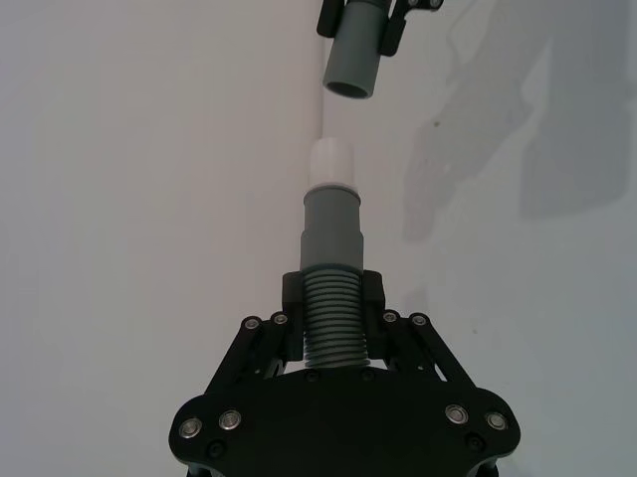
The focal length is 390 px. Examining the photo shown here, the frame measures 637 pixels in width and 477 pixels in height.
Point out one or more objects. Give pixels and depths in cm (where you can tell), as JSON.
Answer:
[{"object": "plug", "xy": [332, 164]}, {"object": "socket", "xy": [354, 60], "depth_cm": 18.2}]

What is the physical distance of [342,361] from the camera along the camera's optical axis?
0.143 m

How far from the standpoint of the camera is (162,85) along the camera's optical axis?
0.437m

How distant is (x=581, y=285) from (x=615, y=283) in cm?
1.6

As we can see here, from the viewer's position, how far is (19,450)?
0.365 m

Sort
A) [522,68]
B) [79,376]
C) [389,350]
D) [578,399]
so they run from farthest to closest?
[79,376] > [522,68] > [578,399] > [389,350]

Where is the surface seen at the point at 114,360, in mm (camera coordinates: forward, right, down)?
(373, -197, 123)

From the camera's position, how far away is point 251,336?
0.454ft

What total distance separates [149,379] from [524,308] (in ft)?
1.081

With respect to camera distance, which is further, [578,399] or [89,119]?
[89,119]

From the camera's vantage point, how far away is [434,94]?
0.341 metres

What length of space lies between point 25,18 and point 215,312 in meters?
0.402

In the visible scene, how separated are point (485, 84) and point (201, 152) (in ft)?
0.959

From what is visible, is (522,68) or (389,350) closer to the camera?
(389,350)

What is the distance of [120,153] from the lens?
16.35 inches

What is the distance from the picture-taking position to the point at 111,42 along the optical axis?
438mm

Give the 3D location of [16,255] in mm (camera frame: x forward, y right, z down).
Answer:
(395, -309, 24)

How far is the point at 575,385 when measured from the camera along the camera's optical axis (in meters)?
0.203
